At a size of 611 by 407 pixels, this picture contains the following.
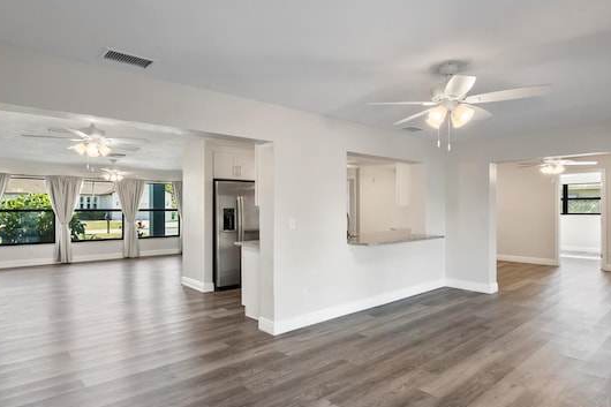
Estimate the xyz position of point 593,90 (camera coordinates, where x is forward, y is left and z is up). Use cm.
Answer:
(363, -275, 107)

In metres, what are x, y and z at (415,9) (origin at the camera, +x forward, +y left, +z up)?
(2.18, -0.63, 1.11)

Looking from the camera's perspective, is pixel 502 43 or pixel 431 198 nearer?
pixel 502 43

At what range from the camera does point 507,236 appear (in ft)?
31.3

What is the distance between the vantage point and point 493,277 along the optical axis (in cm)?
602

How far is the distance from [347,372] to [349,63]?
2.52 m

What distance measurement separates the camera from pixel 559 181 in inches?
343

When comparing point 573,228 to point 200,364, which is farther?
point 573,228

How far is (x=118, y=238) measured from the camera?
10594 mm

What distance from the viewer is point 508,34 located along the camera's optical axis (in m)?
2.48

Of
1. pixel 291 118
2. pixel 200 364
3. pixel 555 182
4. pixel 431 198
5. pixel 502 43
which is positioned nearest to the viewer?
pixel 502 43

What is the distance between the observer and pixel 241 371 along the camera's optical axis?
3077mm

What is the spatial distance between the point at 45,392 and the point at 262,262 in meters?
2.24

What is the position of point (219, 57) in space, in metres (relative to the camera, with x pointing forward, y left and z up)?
(2.83, 0.65, 1.10)

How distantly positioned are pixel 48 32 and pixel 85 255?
9.01 meters

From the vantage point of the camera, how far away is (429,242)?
6.15 metres

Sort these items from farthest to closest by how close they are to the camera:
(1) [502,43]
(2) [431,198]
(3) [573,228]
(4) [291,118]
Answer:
(3) [573,228], (2) [431,198], (4) [291,118], (1) [502,43]

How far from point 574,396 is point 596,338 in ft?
5.27

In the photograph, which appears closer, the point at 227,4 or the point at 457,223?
the point at 227,4

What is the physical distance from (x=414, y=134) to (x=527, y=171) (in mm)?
5225

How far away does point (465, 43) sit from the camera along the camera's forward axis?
2.60 metres

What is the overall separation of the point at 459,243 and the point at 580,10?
15.0ft

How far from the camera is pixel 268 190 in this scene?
4.14 m
